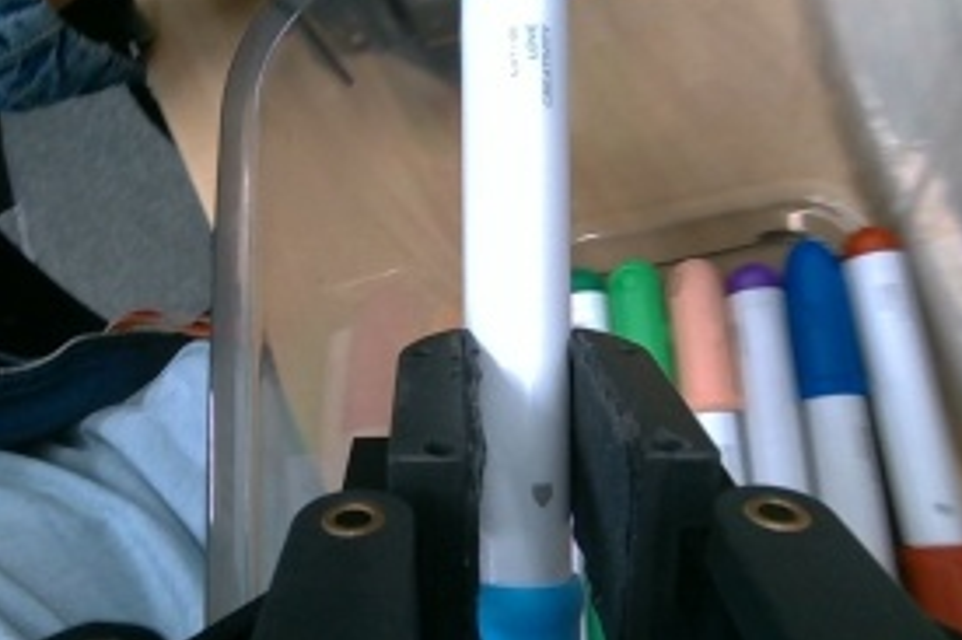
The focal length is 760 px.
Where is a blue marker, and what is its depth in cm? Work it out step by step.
Position in the image: (823, 333)
Edges: (806, 414), (865, 404)
Size in pixels = √((865 − 806)² + (414 − 404)²) = 60 px
Real size ≈ 1.5 cm
Depth = focal length × real size ÷ size in pixels = 760 × 1.5 ÷ 60 = 19.0 cm
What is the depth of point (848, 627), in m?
0.055
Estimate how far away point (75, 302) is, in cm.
50.0
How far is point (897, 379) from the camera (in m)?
0.203
